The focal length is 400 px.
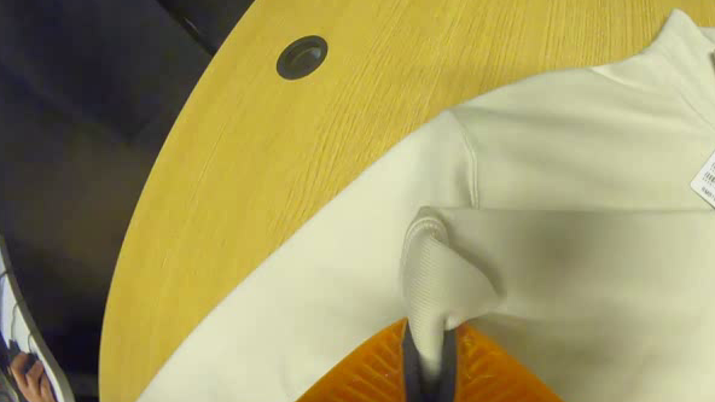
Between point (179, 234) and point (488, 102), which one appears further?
point (179, 234)

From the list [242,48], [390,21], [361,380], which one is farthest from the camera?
[242,48]

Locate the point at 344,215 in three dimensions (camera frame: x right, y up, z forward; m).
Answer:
(-0.009, -0.012, 0.284)

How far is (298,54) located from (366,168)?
176mm

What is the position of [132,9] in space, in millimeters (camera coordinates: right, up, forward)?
(-414, 350, 519)

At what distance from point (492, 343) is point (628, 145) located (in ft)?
0.602

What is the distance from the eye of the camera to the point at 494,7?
0.992 ft

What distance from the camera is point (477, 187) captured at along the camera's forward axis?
0.801 feet

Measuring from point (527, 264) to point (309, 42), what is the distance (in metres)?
0.323

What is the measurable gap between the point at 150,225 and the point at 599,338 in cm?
43.0

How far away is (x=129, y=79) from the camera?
22.68 inches

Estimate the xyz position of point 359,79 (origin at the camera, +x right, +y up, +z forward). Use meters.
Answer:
(-0.001, 0.122, 0.332)

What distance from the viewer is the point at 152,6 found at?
1.783ft

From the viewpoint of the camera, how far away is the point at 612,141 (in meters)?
0.214

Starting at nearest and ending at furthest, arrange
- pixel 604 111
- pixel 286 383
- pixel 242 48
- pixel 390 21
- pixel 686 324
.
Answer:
1. pixel 686 324
2. pixel 604 111
3. pixel 286 383
4. pixel 390 21
5. pixel 242 48

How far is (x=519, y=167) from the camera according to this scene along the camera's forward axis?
23.7cm

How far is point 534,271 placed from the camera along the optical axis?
7.75 inches

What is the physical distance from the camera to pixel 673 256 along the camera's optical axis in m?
0.168

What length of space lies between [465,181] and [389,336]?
0.143 m

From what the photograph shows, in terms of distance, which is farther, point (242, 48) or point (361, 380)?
point (242, 48)

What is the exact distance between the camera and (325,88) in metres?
0.344

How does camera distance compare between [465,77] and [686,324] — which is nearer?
[686,324]

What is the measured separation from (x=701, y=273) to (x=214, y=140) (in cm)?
43.1
